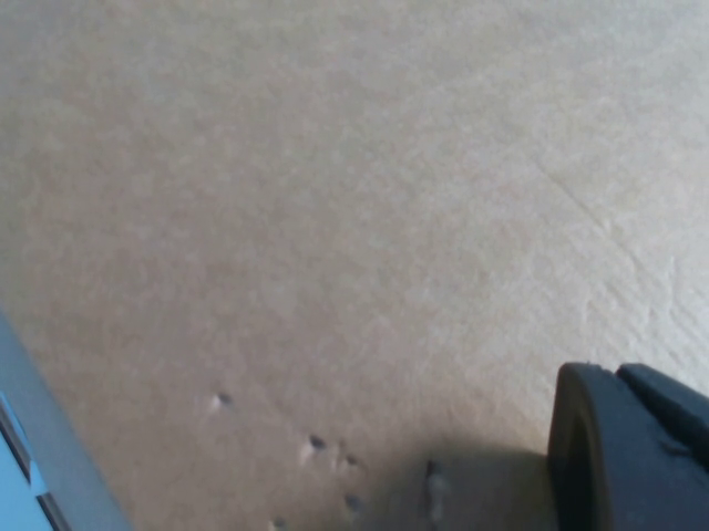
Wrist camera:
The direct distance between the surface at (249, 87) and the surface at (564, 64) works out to 3.3 inches.
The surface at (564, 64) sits 6.8 inches from the camera.
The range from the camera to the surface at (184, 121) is 5.2 inches.
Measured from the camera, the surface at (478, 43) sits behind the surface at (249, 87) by 1.1 inches.
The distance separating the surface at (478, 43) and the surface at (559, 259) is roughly 2.5 inches.
